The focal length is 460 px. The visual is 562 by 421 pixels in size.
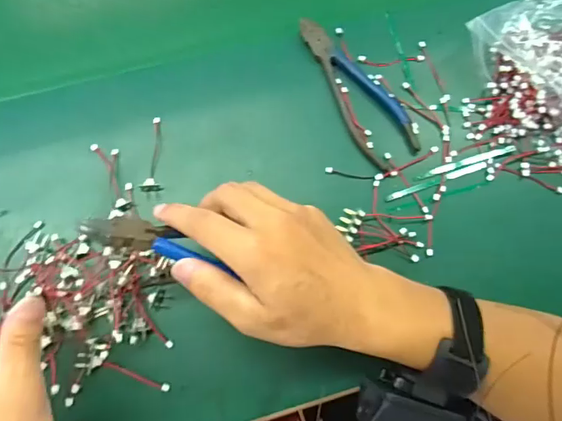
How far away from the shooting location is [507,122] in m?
0.361

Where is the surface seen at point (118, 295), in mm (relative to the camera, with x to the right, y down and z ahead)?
(-117, 62, 348)

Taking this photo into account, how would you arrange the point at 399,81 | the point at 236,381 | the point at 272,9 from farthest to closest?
the point at 272,9
the point at 399,81
the point at 236,381

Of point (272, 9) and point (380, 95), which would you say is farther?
point (272, 9)

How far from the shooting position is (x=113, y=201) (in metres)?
0.368

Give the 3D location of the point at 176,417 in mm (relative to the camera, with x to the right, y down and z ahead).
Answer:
(-72, 147, 336)

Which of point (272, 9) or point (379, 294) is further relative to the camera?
point (272, 9)

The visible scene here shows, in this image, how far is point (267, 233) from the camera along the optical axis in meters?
0.264

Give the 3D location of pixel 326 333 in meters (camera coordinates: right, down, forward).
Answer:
(0.027, 0.072, 0.269)

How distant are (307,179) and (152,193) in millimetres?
123

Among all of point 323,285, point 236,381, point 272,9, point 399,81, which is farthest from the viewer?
point 272,9

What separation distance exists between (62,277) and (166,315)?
81mm

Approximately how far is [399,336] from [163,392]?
176 millimetres

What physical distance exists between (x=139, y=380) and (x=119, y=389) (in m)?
0.015

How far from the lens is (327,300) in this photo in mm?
264

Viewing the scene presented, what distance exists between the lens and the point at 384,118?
0.373 metres

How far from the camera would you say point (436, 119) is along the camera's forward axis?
1.213 ft

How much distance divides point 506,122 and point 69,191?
0.354m

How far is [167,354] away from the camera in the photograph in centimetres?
34.4

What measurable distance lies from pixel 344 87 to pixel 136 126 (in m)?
0.174

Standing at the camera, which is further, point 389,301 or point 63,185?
point 63,185

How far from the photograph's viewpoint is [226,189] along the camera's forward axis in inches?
11.56

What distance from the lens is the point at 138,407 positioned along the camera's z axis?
0.336 m
